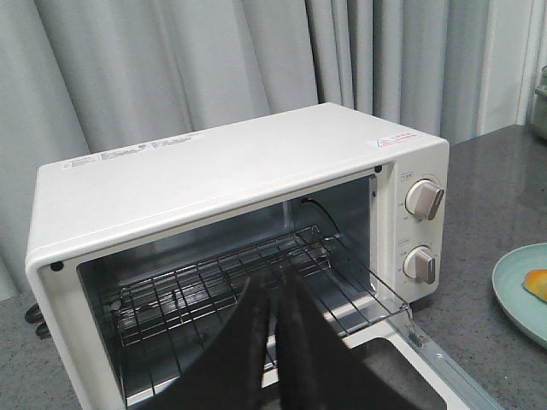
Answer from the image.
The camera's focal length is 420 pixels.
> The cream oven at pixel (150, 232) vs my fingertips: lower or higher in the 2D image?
higher
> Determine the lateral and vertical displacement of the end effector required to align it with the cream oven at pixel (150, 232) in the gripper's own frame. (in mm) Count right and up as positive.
(-83, -61)
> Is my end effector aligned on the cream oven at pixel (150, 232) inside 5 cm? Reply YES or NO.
NO
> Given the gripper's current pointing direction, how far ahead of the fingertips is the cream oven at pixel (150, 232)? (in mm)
169
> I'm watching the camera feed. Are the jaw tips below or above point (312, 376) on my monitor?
above
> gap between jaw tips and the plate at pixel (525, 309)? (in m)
0.434
